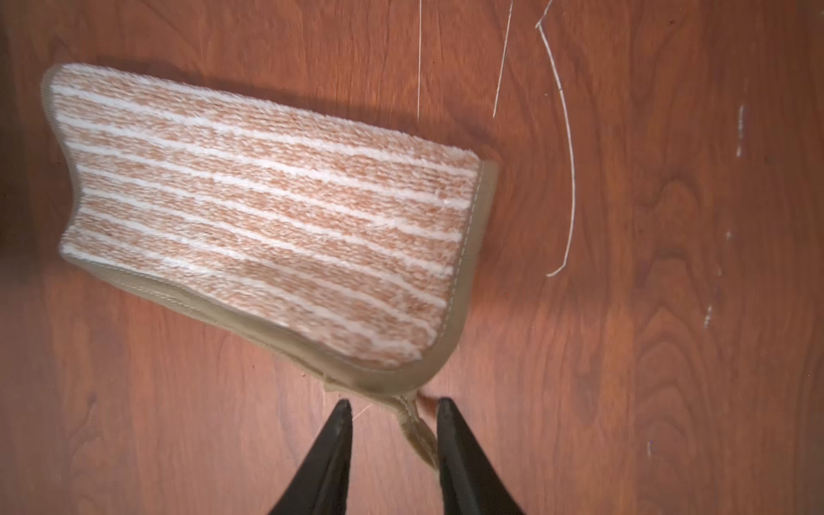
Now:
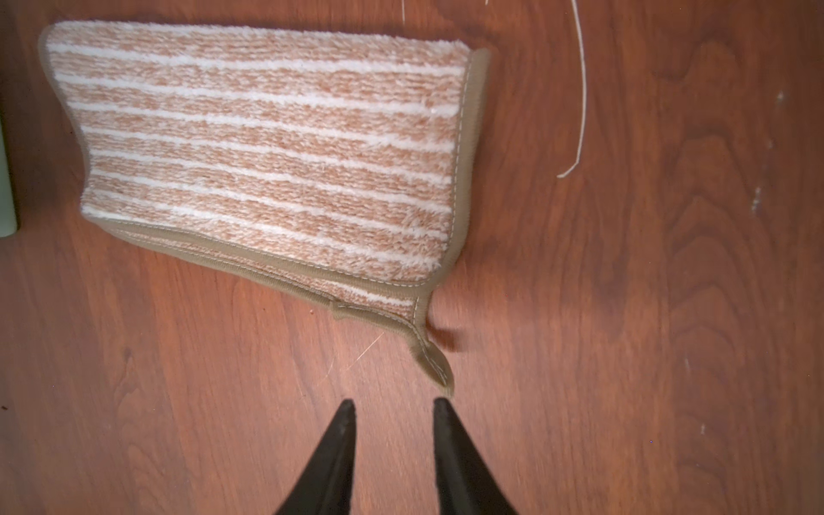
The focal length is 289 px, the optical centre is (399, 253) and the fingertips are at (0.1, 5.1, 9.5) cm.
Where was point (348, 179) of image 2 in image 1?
[346, 253]
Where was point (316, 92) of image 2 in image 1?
[330, 169]
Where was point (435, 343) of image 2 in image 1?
[425, 419]
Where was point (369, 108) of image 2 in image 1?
[381, 191]
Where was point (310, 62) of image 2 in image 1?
[330, 143]
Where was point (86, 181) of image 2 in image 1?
[72, 219]
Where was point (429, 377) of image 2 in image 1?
[418, 454]
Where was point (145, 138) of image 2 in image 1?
[145, 185]
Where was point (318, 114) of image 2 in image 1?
[329, 190]
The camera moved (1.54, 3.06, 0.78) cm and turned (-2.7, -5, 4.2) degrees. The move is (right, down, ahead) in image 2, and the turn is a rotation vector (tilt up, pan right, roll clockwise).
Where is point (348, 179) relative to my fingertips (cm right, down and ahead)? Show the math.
Same point in image 1: (346, 253)
Lens distortion: small, but non-square pixels can throw off triangulation
Depth ≈ 15.0 cm
Right of the camera ≈ -2.7 cm
Down from the camera ≈ -3.6 cm
From the fingertips = (right, down, depth) - fingertips = (-2.7, -3.6, 15.0) - (0.1, 5.1, 9.5) = (-2.8, -8.7, 5.5) cm
Between the fingers? no
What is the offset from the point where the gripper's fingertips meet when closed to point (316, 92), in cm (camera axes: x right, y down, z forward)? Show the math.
Same point in image 1: (330, 169)
Lens distortion: small
Corrected for the turn = (330, 169) rotated by (2.7, 5, -4.2) degrees = (349, 160)
Disparity in y = 160 - 92 = 68 px
Pixels from centre = 160 - 253 = -93 px
Depth = (focal length · move down - pixels from centre · move ahead) / disparity = (289 · 3.06 - (-93) · 0.78) / 68 = (884.34 - (-72.54)) / 68 = 956.88 / 68 = 14.1 cm
Right of the camera ≈ -4.1 cm
Down from the camera ≈ -7.4 cm
From the fingertips = (right, down, depth) - fingertips = (-4.1, -7.4, 14.1) - (0.1, 5.1, 9.5) = (-4.2, -12.5, 4.6) cm
Between the fingers? no
